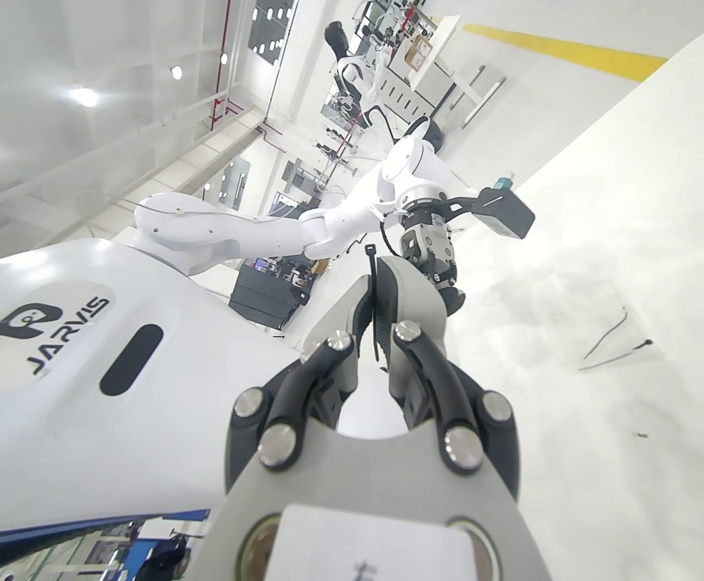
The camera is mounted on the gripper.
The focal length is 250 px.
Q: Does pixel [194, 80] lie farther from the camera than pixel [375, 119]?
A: yes
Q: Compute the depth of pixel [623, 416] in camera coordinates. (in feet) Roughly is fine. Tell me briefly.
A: 1 foot, roughly.
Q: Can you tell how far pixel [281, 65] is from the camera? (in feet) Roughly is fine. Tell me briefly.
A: Close to 18 feet.
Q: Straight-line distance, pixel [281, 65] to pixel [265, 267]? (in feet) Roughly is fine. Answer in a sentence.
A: I get 15 feet.
